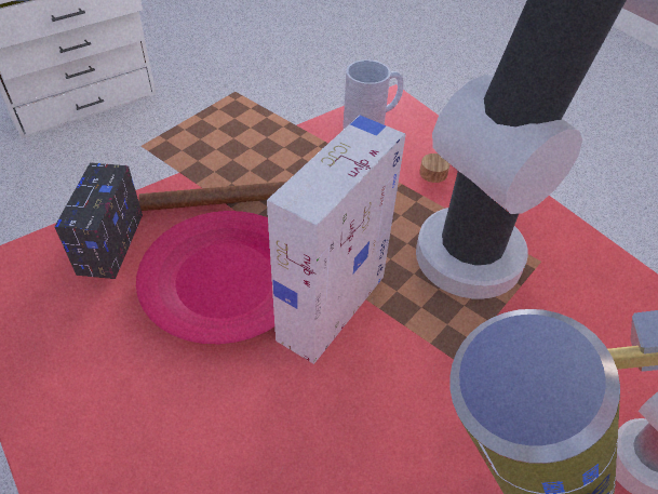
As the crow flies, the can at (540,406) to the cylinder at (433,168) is 73.9 cm.
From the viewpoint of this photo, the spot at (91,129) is 248.7 cm away.
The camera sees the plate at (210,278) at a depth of 77.0 cm.
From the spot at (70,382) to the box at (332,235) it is 35.6 cm.
